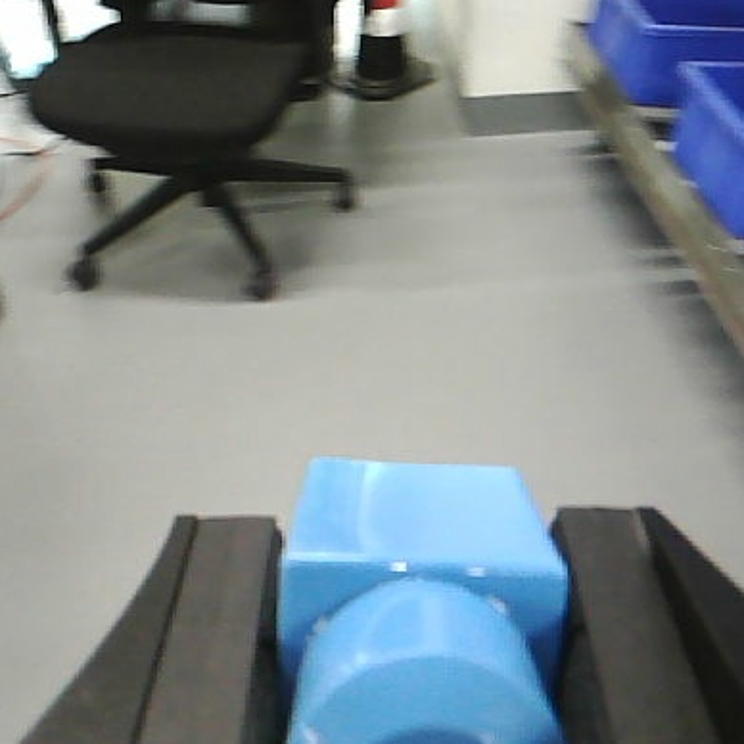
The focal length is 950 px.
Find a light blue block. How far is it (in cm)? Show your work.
Location: (417, 518)
Edges: (282, 572), (564, 572)
Span in the image = 564 - 282 = 282 px
Physical span ~ 3.0 cm
Distance from the camera = focal length * physical span / span in the image = 950 * 3.0 / 282 = 10.1 cm
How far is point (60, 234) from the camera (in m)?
2.135
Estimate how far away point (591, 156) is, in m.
2.388
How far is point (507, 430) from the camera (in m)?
1.657
